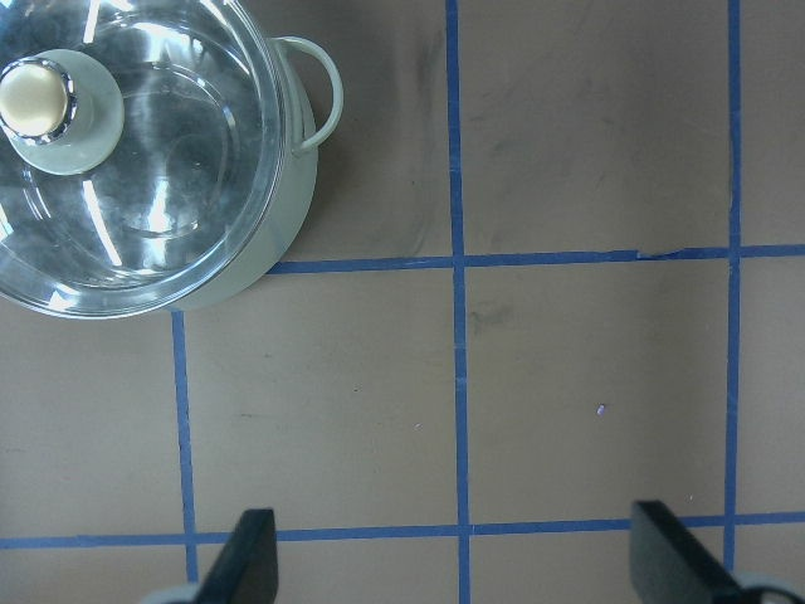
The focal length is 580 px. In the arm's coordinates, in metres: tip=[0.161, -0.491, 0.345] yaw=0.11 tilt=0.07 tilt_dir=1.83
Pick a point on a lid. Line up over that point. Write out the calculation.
Lid: pixel (141, 151)
Going straight down, the gripper lands at: (425, 359)
Error right in the image: about -0.187 m
Error up in the image: about 0.155 m
Image right, in the arm's axes = (cos(yaw), sin(yaw)) = (cos(0.11), sin(0.11)) = (0.994, 0.110)
Image up, in the arm's axes = (-sin(yaw), cos(yaw)) = (-0.110, 0.994)
Move = error right * image right + error up * image up = -0.187 * (0.994, 0.110) + 0.155 * (-0.110, 0.994) = (-0.203, 0.133) m
Target = tip + move = (0.161, -0.491) + (-0.203, 0.133) = (-0.042, -0.358) m
Distance to move = sqrt((-0.203)^2 + 0.133^2) = 0.243 m
Already lined up (within 0.02 m)? 0.243 >= 0.02, so no
